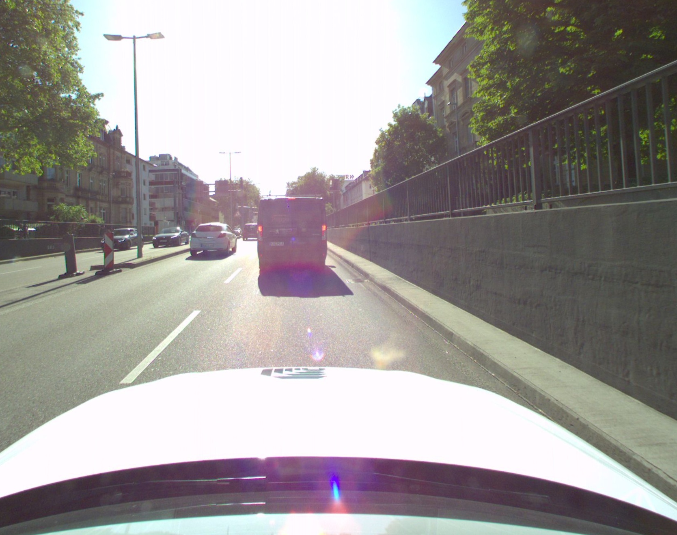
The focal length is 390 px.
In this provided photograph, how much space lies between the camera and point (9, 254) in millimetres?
17964

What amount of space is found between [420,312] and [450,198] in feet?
7.07

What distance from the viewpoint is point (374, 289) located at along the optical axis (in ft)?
28.6

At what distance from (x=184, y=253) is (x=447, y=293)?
14353mm

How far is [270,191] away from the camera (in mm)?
11182

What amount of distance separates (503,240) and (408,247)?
377 centimetres

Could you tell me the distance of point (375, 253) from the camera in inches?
469

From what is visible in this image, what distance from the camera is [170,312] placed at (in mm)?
6400

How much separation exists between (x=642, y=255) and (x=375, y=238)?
28.7ft

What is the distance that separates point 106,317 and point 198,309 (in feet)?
4.73

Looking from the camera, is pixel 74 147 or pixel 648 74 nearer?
pixel 648 74

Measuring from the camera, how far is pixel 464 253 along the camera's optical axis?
602cm

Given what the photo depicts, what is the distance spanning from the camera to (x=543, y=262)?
167 inches

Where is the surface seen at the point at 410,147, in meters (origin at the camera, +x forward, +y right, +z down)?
(41.37, 7.40, -12.51)

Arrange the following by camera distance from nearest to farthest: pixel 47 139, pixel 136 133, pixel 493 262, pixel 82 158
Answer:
pixel 493 262 → pixel 136 133 → pixel 47 139 → pixel 82 158

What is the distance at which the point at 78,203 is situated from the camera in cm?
4595

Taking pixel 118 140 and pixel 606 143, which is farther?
pixel 118 140

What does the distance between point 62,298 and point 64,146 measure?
2279 centimetres

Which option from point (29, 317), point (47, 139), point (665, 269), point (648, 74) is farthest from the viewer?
point (47, 139)

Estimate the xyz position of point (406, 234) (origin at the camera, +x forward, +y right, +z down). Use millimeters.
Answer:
(8721, 1412, -736)

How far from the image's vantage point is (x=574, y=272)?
382 cm

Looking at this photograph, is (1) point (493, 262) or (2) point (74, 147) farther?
(2) point (74, 147)

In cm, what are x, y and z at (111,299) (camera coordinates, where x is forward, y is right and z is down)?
(730, -444, 63)
